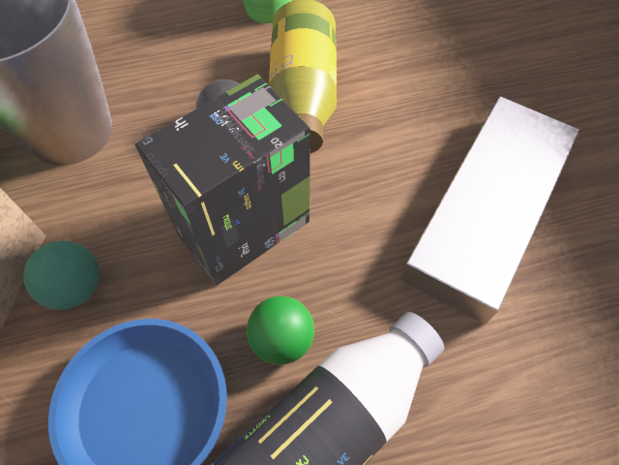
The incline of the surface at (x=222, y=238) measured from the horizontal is 90 deg.
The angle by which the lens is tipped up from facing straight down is 27 deg.
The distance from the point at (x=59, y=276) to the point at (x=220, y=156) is 5.0 inches.
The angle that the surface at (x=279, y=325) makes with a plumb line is 80 deg.
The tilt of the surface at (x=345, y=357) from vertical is 50 deg.
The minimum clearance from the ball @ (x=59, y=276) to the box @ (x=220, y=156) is 2.1 inches.
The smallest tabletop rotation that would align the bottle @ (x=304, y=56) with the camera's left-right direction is 89 deg.
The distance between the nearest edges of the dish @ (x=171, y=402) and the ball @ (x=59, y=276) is 1.0 inches.
